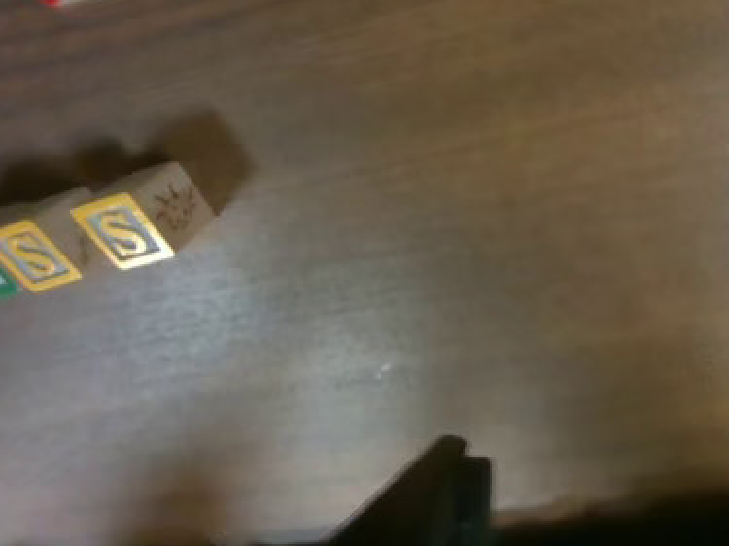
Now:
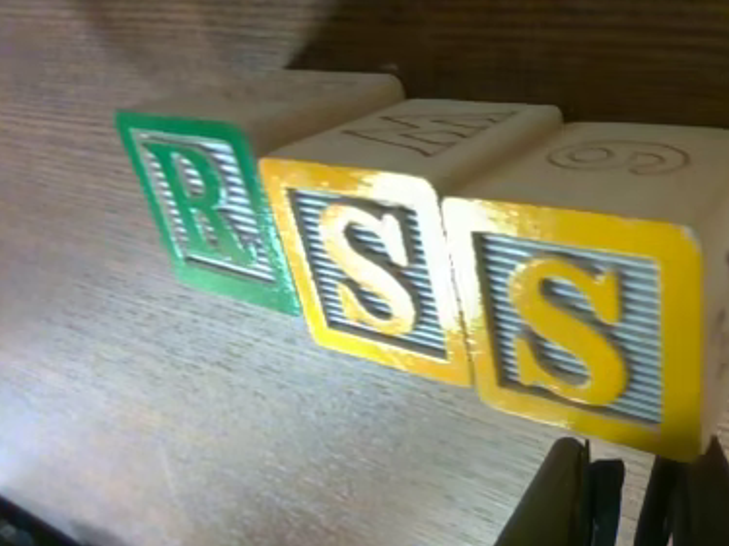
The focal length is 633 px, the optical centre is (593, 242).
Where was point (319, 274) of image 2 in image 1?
[23, 273]
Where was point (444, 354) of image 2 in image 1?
[76, 279]
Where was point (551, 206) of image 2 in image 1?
[70, 222]
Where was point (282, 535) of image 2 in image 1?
[110, 459]
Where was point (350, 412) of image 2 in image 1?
[99, 355]
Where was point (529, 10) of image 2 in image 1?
[65, 165]
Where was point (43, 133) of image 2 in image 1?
out of view
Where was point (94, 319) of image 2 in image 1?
out of view
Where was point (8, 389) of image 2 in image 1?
out of view
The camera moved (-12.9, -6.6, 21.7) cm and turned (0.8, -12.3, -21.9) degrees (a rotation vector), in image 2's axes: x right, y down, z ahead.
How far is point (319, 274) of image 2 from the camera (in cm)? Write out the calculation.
In image 1: (23, 273)
Lens distortion: too large to triangulate
Depth ≈ 8.7 cm
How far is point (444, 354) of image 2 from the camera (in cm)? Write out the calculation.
In image 1: (76, 279)
Lens distortion: too large to triangulate
Depth ≈ 8.4 cm
